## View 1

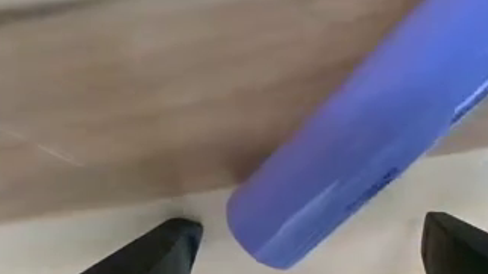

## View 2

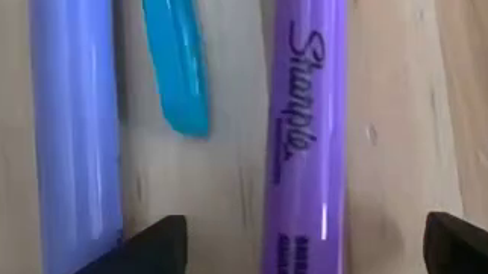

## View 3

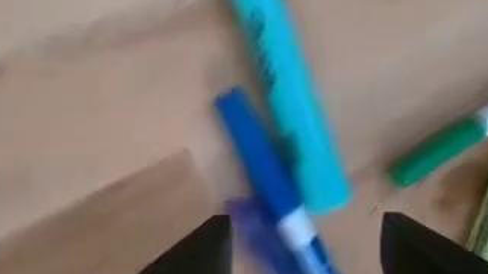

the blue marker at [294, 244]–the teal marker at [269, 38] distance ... 73 mm
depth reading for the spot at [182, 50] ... 177 mm
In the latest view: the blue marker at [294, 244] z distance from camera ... 175 mm
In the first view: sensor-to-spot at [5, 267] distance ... 100 mm
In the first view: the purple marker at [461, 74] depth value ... 76 mm
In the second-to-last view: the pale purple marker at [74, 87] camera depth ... 100 mm
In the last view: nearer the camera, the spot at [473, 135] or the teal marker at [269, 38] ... The teal marker at [269, 38]
